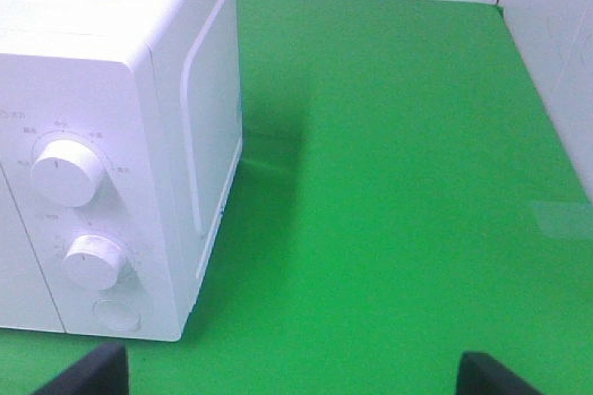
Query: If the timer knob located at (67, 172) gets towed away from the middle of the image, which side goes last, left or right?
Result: Right.
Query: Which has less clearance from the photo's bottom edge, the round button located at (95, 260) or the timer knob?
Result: The round button.
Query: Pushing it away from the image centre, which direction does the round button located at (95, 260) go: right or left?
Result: Left.
